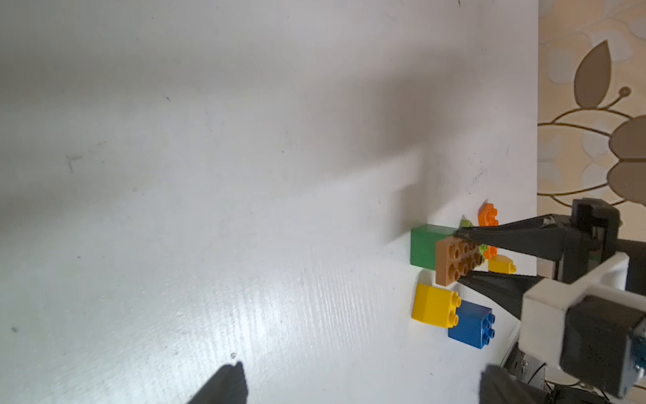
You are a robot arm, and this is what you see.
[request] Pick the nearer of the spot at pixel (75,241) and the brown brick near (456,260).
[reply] Going with the spot at pixel (75,241).
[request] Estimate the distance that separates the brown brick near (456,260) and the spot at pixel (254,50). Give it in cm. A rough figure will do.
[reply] Looks like 21 cm.
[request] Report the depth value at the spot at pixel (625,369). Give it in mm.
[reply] I'd say 137 mm.
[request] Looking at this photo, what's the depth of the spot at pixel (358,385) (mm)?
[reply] 259 mm or so.
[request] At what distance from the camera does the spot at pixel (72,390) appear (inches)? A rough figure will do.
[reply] Around 6 in.
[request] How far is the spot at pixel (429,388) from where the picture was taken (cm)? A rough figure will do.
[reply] Somewhere near 34 cm.
